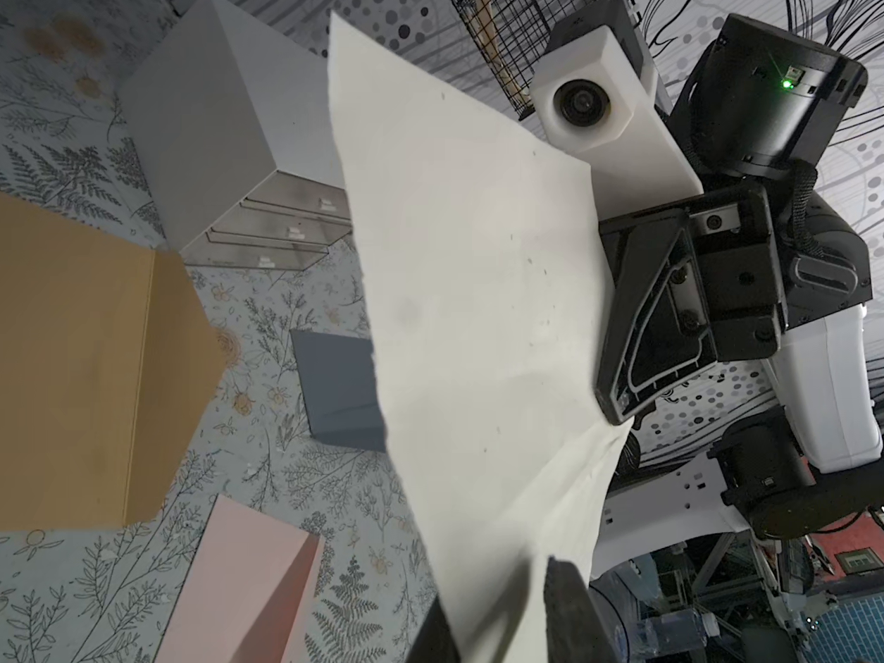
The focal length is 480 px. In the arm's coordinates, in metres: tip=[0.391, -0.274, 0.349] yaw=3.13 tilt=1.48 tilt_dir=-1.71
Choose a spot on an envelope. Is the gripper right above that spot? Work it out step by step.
Envelope: pixel (230, 651)
Going straight down, the gripper lands at: (504, 584)
Error right in the image: about 0.125 m (as if seen from straight overhead; perspective puts the point's pixel left of the landing spot)
Error up in the image: about 0.098 m (as if seen from straight overhead; perspective puts the point's pixel below the landing spot)
Image right, in the arm's axes = (cos(yaw), sin(yaw)) = (cos(3.13), sin(3.13)) = (-1.000, 0.012)
Image up, in the arm's axes = (-sin(yaw), cos(yaw)) = (-0.012, -1.000)
Move = error right * image right + error up * image up = 0.125 * (-1.000, 0.012) + 0.098 * (-0.012, -1.000) = (-0.126, -0.097) m
New position = tip + move = (0.391, -0.274) + (-0.126, -0.097) = (0.265, -0.371) m
Length of the move = sqrt((-0.126)^2 + (-0.097)^2) = 0.159 m
Lined up (within 0.02 m)? 0.159 >= 0.02, so no
